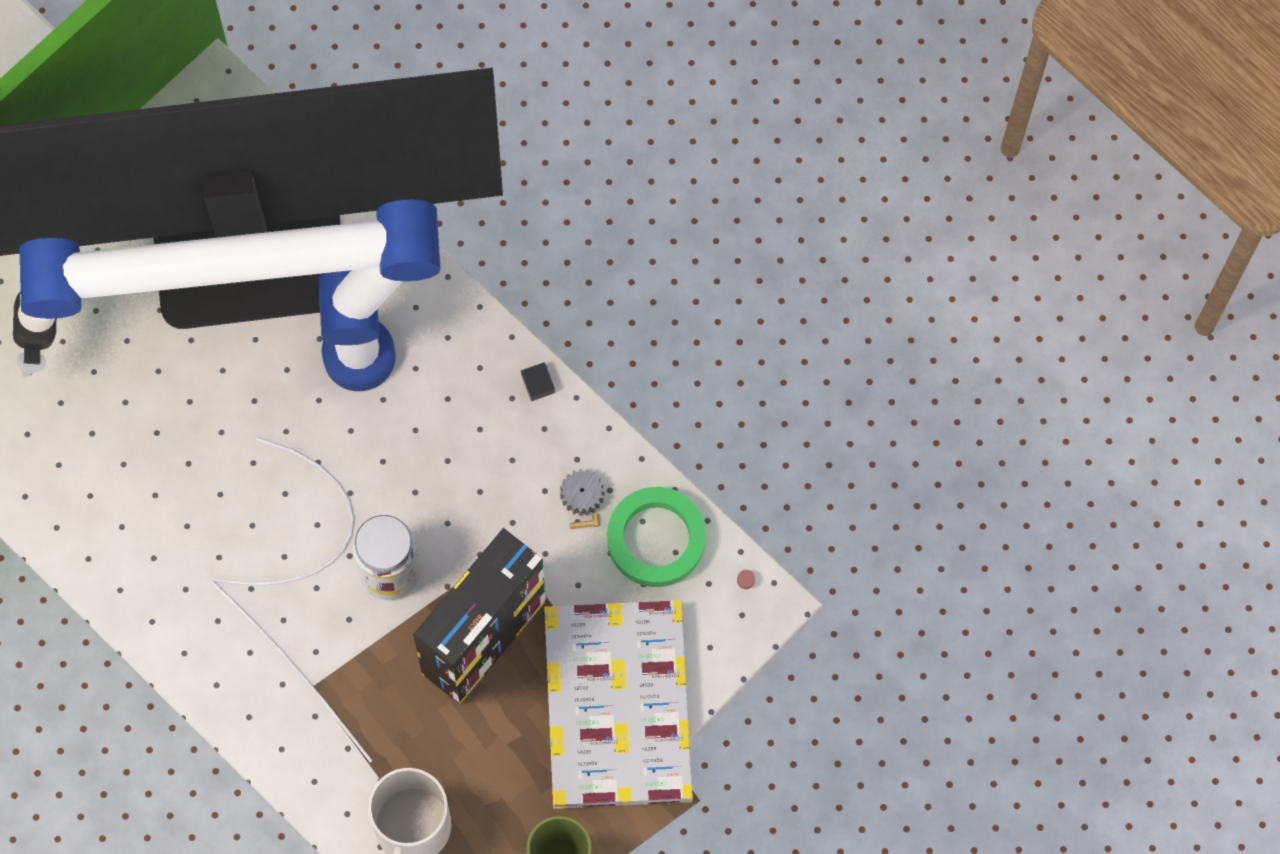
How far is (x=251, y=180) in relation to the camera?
4.02 m

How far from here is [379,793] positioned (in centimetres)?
403.8

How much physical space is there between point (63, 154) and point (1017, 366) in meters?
1.72

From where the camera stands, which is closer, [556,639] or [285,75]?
[556,639]

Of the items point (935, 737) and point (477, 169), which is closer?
point (477, 169)

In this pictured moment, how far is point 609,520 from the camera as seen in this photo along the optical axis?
4.18m

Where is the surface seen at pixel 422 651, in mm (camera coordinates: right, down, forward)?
(-239, 247, 4009)

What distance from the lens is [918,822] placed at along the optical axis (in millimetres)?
4979

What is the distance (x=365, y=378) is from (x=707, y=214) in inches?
44.11

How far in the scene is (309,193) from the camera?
13.511ft

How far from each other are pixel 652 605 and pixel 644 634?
0.115ft

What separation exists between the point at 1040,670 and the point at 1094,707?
0.09 metres

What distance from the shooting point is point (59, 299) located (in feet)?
12.69

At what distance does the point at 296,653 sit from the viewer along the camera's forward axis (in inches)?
163.66

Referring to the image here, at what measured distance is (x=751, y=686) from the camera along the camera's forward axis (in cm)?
503.0

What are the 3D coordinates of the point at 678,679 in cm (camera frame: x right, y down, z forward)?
(4.4, 28.6, 412.5)
